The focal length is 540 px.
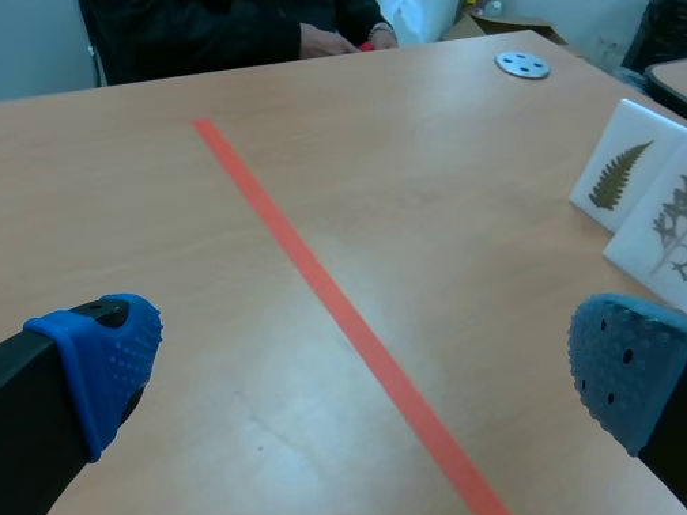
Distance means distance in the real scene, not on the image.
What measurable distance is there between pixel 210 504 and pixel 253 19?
0.701m

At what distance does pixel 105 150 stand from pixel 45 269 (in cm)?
14.8

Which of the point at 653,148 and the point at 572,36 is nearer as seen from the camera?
the point at 653,148

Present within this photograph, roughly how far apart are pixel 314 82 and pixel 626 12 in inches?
71.09

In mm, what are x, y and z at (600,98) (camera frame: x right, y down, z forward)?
(313, -193, 674)

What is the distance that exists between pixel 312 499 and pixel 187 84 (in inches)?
17.88

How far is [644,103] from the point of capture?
26.92 inches

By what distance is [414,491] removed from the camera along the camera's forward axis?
0.301 m

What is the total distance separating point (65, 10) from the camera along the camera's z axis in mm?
975

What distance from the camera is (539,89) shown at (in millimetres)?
669

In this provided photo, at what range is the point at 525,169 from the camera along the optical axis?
546 mm

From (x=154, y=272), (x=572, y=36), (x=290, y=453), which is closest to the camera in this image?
(x=290, y=453)

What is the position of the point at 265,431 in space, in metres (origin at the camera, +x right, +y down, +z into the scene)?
(-0.047, 0.105, 0.314)

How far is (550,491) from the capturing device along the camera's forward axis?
31.2 cm

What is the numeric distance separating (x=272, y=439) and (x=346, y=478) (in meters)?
0.049

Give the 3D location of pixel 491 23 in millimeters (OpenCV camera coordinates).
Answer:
(519, -820, 1947)

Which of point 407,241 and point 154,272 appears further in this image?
point 407,241

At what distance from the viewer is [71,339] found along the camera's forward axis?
3.29 inches

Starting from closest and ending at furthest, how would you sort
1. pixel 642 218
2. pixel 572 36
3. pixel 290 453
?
pixel 290 453, pixel 642 218, pixel 572 36

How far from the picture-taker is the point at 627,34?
198.2cm

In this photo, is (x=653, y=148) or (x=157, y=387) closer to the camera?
(x=157, y=387)

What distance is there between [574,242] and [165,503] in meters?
0.390

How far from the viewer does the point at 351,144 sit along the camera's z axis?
0.535 m
